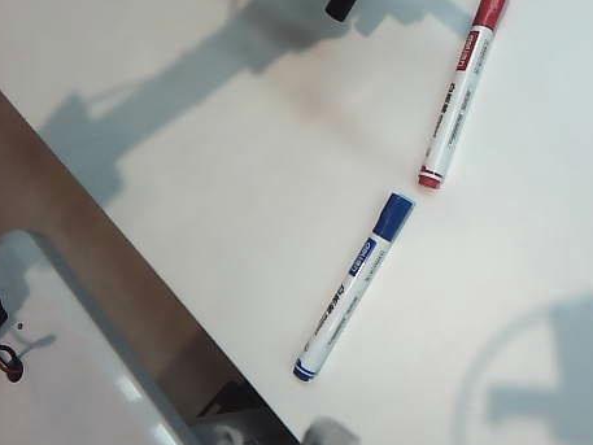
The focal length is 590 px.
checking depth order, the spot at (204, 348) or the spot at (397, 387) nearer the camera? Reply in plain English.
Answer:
Measured from the camera, the closer of the spot at (204, 348) and the spot at (397, 387) is the spot at (397, 387).
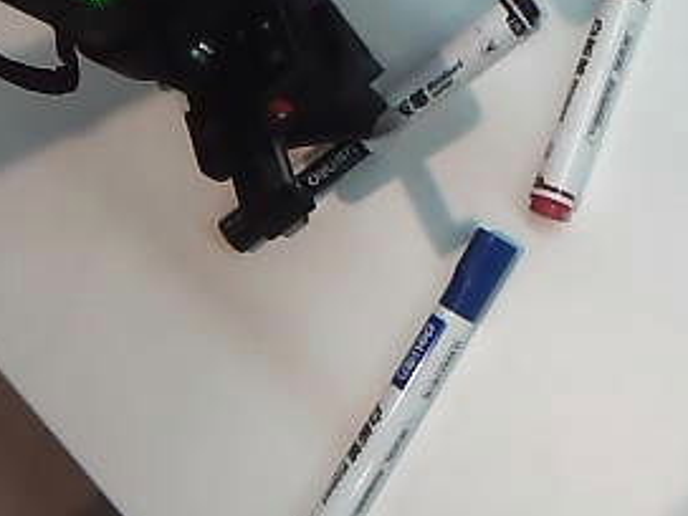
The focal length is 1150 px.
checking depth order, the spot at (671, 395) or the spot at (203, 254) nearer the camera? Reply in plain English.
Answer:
Measured from the camera, the closer of the spot at (671, 395) and the spot at (203, 254) is the spot at (671, 395).
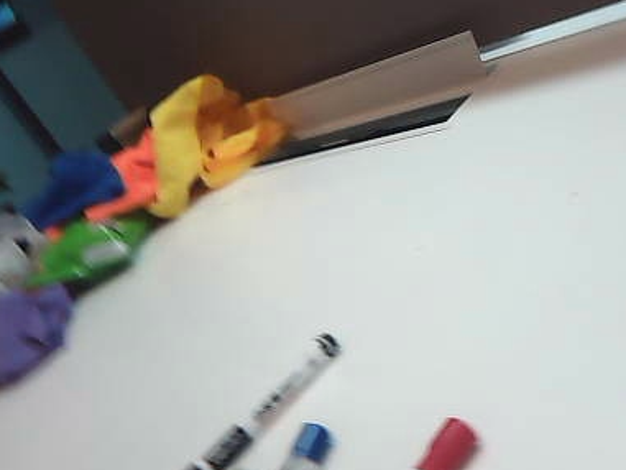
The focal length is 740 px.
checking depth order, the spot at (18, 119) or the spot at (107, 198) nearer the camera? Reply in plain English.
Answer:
Measured from the camera, the closer of the spot at (18, 119) and the spot at (107, 198) is the spot at (107, 198).
